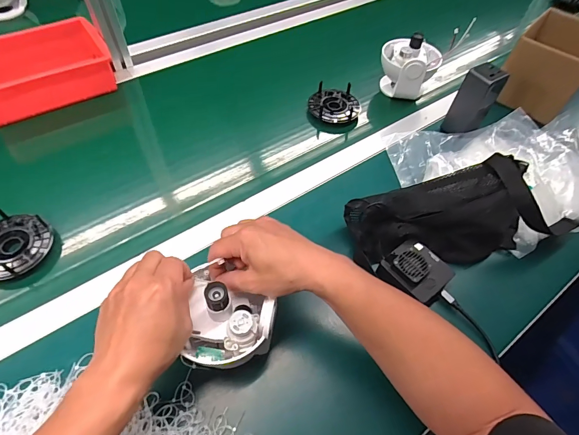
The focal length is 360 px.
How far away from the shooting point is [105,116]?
770mm

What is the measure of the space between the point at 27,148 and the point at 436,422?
0.817m

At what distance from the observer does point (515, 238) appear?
524 mm

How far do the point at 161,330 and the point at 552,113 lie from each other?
0.701m

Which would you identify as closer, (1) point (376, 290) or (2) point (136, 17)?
(1) point (376, 290)

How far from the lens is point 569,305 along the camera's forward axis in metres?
0.764

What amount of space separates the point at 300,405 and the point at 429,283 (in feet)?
0.715

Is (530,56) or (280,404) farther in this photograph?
(530,56)

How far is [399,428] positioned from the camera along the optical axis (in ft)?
1.312

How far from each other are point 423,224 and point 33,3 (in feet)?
3.945

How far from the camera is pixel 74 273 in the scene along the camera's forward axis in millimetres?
507

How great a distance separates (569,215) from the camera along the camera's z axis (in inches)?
21.09

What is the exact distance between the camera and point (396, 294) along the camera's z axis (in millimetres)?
356

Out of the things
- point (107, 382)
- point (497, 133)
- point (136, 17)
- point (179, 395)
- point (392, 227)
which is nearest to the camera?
point (107, 382)

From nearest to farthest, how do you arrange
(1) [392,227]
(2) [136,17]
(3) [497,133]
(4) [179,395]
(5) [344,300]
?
(5) [344,300] < (4) [179,395] < (1) [392,227] < (3) [497,133] < (2) [136,17]

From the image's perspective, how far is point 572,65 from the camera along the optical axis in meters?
0.567

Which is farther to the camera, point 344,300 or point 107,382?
point 344,300

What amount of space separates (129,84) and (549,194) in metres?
0.814

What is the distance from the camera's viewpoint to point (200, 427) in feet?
1.251

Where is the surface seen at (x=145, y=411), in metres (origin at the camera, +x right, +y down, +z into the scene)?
(-0.154, 0.208, 0.381)

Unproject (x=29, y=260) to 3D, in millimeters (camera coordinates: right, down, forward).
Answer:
(-347, 58, 474)

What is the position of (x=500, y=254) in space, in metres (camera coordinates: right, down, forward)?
(0.309, 0.054, 0.523)

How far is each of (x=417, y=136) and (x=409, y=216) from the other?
8.31 inches
